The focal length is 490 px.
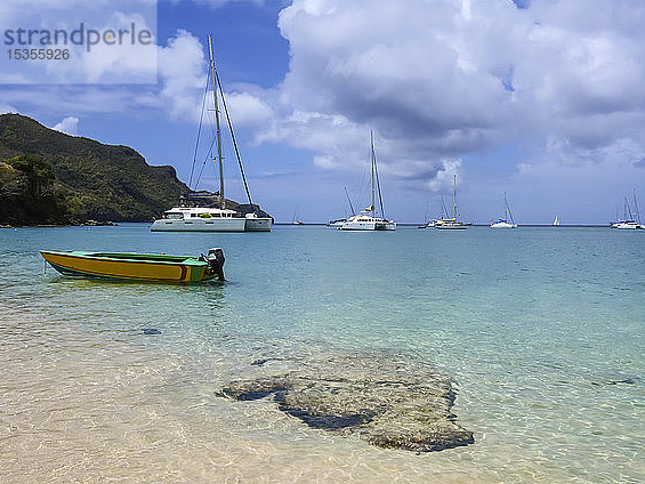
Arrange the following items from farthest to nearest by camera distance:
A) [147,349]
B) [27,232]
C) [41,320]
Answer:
[27,232] → [41,320] → [147,349]

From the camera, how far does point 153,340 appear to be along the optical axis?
9.72m

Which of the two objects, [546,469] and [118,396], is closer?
[546,469]

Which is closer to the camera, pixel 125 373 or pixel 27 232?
pixel 125 373

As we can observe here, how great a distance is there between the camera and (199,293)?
16513 mm

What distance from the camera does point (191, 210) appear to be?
71959 mm

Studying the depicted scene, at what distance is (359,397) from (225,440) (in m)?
2.02

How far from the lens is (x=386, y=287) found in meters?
19.5

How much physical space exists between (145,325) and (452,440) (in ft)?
26.7

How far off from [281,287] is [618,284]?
14976mm

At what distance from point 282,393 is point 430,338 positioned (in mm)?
4823

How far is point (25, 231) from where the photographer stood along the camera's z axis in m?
70.7

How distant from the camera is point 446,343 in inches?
396

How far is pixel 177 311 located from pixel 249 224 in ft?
198

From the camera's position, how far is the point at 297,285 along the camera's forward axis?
19527 mm

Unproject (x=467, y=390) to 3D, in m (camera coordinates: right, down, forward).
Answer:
(2.06, 2.12, 6.90)

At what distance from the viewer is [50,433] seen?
16.6 ft

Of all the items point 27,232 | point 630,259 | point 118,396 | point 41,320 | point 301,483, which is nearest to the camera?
point 301,483

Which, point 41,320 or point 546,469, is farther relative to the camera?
point 41,320

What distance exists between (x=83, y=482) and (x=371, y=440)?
8.88 ft

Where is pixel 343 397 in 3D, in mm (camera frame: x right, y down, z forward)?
(271, 2058, 6415)

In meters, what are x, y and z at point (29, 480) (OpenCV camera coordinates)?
(-2.44, 1.98, 4.07)

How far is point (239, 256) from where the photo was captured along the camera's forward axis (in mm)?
34220
